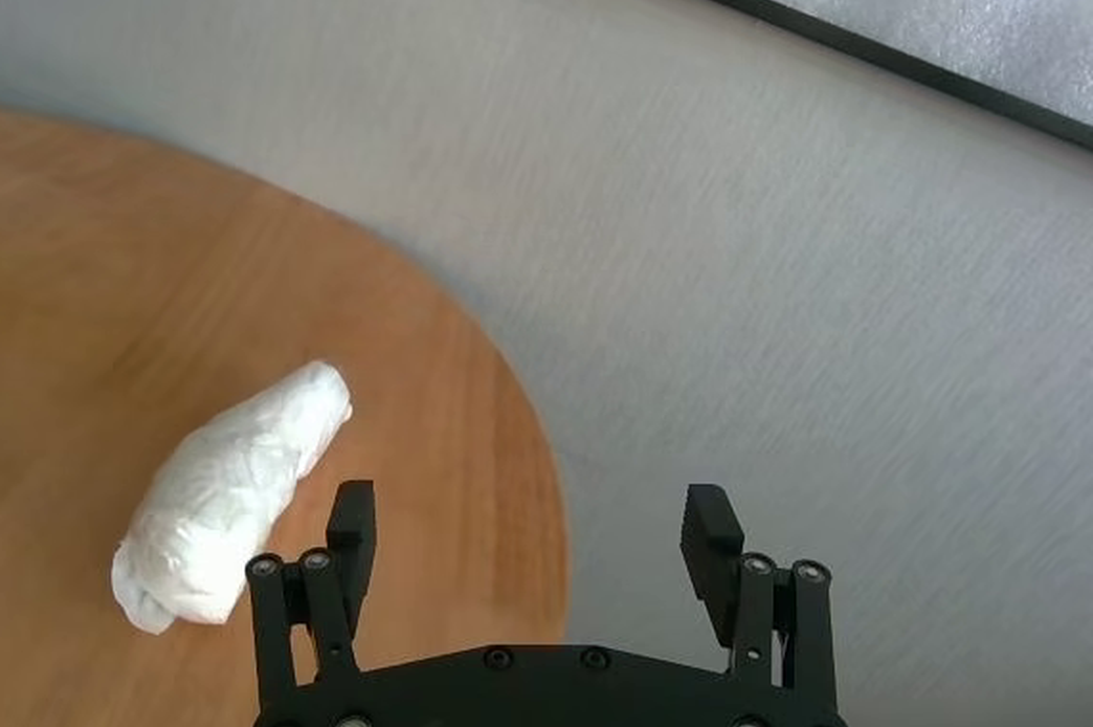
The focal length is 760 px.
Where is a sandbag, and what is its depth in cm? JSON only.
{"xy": [232, 490], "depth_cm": 26.6}
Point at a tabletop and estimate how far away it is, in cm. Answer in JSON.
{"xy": [39, 318], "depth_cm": 37.6}
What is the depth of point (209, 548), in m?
0.248
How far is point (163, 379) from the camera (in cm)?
36.9
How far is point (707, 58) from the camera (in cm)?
47.8
